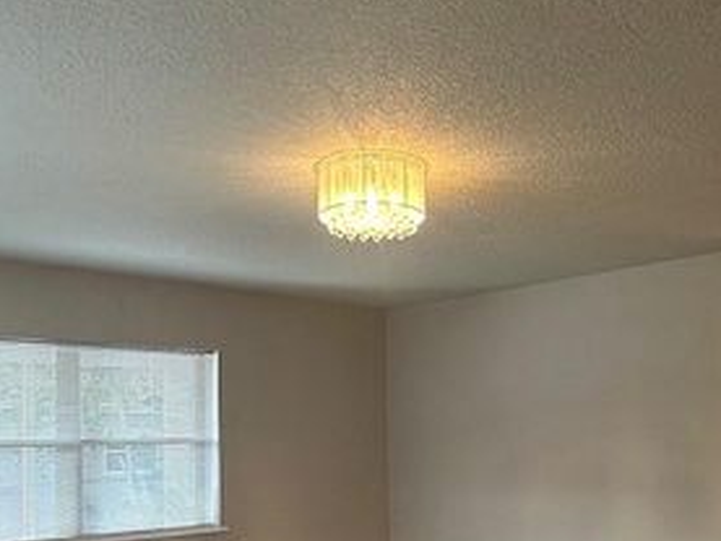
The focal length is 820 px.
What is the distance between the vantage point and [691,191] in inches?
140

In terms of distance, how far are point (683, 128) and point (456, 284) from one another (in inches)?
119

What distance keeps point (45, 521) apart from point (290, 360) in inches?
80.4

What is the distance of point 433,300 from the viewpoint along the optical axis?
6.41 metres

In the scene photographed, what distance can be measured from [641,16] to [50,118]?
1878mm

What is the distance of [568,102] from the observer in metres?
2.67

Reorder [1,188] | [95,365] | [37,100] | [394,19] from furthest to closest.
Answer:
1. [95,365]
2. [1,188]
3. [37,100]
4. [394,19]

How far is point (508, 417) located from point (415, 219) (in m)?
3.24

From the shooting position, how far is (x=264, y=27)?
7.35 feet

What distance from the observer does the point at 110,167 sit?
11.1ft

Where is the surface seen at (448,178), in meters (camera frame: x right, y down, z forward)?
(0.37, -0.36, 3.40)

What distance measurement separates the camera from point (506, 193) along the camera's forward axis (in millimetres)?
3628

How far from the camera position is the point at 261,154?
3163 millimetres

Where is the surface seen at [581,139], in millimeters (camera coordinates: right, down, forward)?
(800, -459, 2976)

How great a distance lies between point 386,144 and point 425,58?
2.14 feet

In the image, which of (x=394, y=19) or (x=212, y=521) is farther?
(x=212, y=521)

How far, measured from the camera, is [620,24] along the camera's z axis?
2.17 m

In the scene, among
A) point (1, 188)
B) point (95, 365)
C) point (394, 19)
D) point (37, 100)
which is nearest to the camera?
point (394, 19)

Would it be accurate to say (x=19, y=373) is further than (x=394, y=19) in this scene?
Yes

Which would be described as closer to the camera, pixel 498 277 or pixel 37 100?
pixel 37 100

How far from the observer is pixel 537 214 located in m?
3.97

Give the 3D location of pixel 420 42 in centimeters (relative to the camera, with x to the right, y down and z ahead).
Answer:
(17, -59, 229)

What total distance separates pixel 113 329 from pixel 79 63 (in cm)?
316
